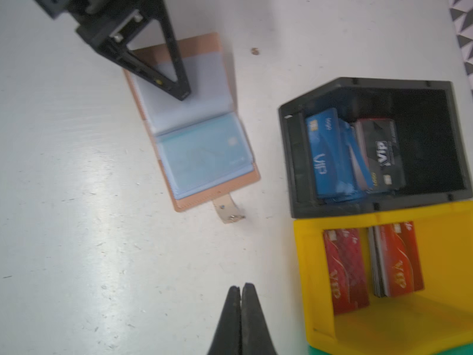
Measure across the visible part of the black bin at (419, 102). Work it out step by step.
True span ≈ 12.4 cm
Edges: (366, 78), (382, 210)
Span in the image = sqrt((382 - 366)^2 + (210 - 78)^2) = 133 px
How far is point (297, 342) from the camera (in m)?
0.230
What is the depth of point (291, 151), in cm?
23.3
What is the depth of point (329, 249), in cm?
23.1
